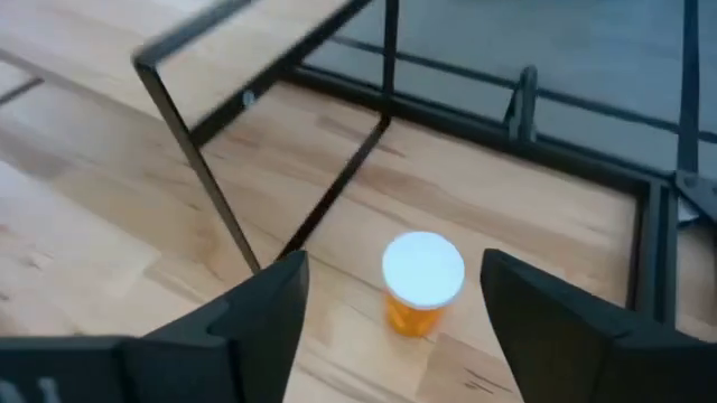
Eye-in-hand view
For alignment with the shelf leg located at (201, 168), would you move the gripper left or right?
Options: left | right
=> left
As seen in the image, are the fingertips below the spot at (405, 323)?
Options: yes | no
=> no
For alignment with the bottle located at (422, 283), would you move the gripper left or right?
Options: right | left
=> right
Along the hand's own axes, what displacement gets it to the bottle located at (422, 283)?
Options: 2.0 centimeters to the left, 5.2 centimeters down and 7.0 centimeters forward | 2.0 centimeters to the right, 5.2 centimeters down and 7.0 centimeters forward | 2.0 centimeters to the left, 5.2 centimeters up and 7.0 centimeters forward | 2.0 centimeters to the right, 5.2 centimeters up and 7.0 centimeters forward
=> 2.0 centimeters to the right, 5.2 centimeters down and 7.0 centimeters forward
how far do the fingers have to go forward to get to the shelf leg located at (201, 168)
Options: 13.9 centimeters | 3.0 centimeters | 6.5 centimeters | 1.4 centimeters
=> 6.5 centimeters
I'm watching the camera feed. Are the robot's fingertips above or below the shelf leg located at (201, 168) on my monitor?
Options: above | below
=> below
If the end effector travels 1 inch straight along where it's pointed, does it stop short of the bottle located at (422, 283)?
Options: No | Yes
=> Yes
